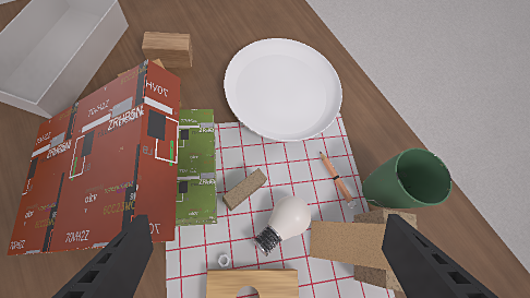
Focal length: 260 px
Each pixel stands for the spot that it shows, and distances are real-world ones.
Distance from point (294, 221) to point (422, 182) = 16.9 centimeters
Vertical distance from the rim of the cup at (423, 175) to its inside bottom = 8.9 centimeters
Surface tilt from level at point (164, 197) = 52 degrees
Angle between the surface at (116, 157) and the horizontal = 38 degrees
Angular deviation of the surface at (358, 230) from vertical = 37 degrees
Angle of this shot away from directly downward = 21 degrees
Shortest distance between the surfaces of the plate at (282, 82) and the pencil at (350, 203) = 2.4 centimeters
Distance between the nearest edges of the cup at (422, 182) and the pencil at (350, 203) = 1.7 centimeters
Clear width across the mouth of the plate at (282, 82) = 18.1 centimeters
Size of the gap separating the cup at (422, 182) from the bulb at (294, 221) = 8.6 centimeters
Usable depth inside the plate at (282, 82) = 1.9 centimeters
